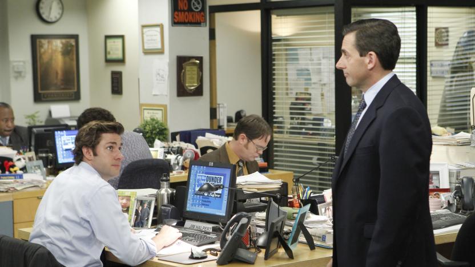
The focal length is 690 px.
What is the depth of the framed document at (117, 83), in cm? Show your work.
Edges: (116, 70), (116, 95)
Actual size ≈ 33.2 cm
Size in the image = 95 - 70 = 25 px
Distance from the camera = focal length * actual size / size in the image = 690 * 33.2 / 25 = 916.3 cm
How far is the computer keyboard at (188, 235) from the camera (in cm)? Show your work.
Edges: (155, 229), (219, 240)
Actual size ≈ 32.8 cm
Size in the image = sqrt((219 - 155)^2 + (240 - 229)^2) = 65 px
Distance from the camera = focal length * actual size / size in the image = 690 * 32.8 / 65 = 348.2 cm
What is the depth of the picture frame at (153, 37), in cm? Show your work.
Edges: (152, 24), (152, 53)
Actual size ≈ 32.3 cm
Size in the image = 53 - 24 = 29 px
Distance from the camera = focal length * actual size / size in the image = 690 * 32.3 / 29 = 768.5 cm
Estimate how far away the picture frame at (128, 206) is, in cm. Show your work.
Edges: (131, 190), (132, 227)
Actual size ≈ 20.4 cm
Size in the image = sqrt((132 - 131)^2 + (227 - 190)^2) = 37 px
Distance from the camera = focal length * actual size / size in the image = 690 * 20.4 / 37 = 380.4 cm
